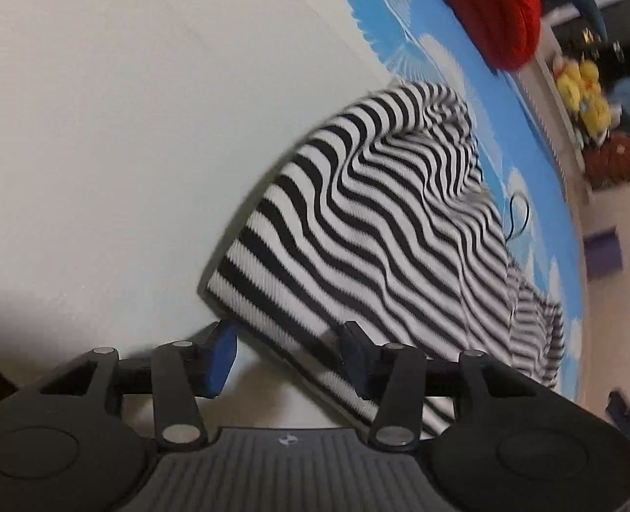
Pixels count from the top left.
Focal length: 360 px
Seen from the camera, the surface at 98,203 lies at a depth of 12.7 cm.
The estimated depth of the surface at 112,159 from the camera is 13.3 cm.
The scene depth at the surface at 560,14 is 142.2 cm.
The camera is separated from the surface at 122,142 by 13.7 cm.
The real-world distance between the surface at 112,159 and the surface at 98,2 is approximately 9.5 cm.
In this image, the depth of the surface at 98,2 is roughly 12.9 cm.
The distance between the camera and the surface at 327,153 comes out to 18.2 cm.
Straight-line distance, the surface at 98,203 to the surface at 207,5: 14.6 cm.
